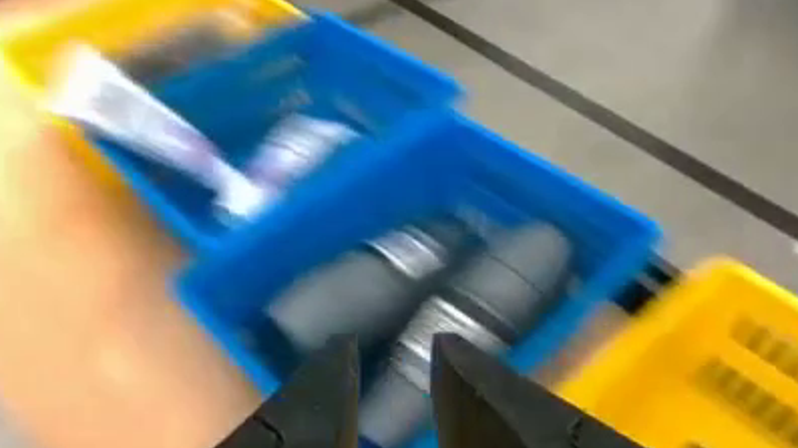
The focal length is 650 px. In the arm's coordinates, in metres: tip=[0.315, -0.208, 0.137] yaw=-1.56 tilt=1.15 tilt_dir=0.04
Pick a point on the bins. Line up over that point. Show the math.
Bins: at (384, 228)
Spot straight below the gripper: below the image
Gap right in the image ≈ 0.007 m
Gap up in the image ≈ 0.157 m
Image right, in the arm's axes = (cos(yaw), sin(yaw)) = (cos(-1.56), sin(-1.56)) = (0.011, -1.000)
Image up, in the arm's axes = (-sin(yaw), cos(yaw)) = (1.000, 0.011)
Move = gap right × image right + gap up × image up = 0.007 × (0.011, -1.000) + 0.157 × (1.000, 0.011) = (0.157, -0.005) m
Goal = tip + move = (0.315, -0.208) + (0.157, -0.005) = (0.472, -0.213) m
Distance to move = √(0.157² + (-0.005)²) = 0.157 m
Lined up before the move (within 0.02 m)? 0.157 ≥ 0.02, so no
